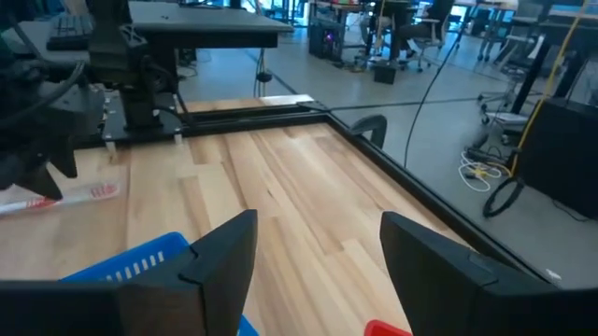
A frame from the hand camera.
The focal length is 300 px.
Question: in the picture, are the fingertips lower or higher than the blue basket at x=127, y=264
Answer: In the picture, the fingertips appear higher than the blue basket at x=127, y=264.

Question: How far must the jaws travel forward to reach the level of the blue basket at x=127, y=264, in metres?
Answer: 0.114 m from the fingertips.

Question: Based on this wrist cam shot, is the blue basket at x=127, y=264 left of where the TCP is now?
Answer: yep

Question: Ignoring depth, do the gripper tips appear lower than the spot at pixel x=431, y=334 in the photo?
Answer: Nope.

